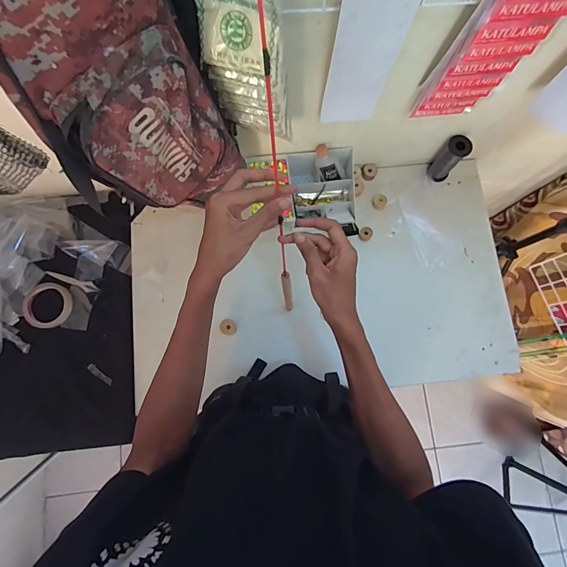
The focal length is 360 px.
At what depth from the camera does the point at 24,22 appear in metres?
0.27

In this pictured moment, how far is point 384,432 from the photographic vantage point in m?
0.44

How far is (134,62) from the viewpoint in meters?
0.34

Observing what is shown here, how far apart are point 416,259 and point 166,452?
2.070 feet

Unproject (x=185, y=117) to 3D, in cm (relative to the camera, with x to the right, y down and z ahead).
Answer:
(-11.6, -19.7, 41.8)

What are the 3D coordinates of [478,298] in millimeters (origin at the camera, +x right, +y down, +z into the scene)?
(421, 32, 777)

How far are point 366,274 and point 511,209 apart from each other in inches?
27.93

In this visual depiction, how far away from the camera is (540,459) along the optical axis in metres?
1.39

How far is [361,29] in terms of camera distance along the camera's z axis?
423 millimetres

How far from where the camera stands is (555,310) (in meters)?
1.03

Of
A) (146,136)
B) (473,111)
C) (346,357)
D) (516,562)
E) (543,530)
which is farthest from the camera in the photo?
(543,530)

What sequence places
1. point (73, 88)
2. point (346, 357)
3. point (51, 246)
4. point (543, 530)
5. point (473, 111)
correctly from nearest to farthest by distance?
point (73, 88)
point (346, 357)
point (473, 111)
point (51, 246)
point (543, 530)

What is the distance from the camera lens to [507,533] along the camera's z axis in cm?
31.4

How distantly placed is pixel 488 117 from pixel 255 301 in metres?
0.59

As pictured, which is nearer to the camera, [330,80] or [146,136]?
[146,136]

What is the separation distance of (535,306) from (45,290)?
137.2 cm

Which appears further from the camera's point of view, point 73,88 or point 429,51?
point 429,51

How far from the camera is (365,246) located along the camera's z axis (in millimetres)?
843

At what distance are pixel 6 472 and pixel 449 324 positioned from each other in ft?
4.10

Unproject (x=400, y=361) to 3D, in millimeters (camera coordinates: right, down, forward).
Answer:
(256, 171, 795)

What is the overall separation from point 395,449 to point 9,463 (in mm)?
1142

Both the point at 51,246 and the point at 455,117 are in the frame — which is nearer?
the point at 455,117

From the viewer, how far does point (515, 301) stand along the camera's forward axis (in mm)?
1226
